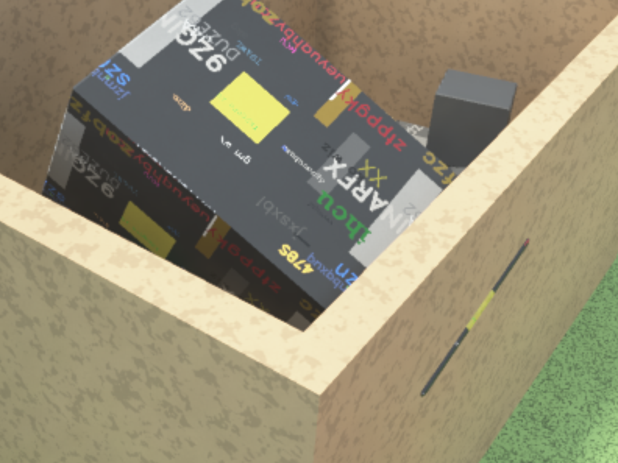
<question>From the camera's point of view, how much farther is the point at [222, 233] than the point at [208, 321]?</question>
<answer>by 6.2 centimeters</answer>
<question>From the camera's point of view, how much farther is the point at [423, 392] than the point at [117, 254]?</question>
<answer>by 4.1 centimeters</answer>
<question>From the camera's point of view, how much farther is the block near [468, 116] than the point at [234, 198]?</question>
<answer>by 15.2 centimeters</answer>
<question>From the camera's point of view, how much farther is the point at [512, 321] than the point at [164, 300]?</question>
<answer>by 12.2 centimeters</answer>
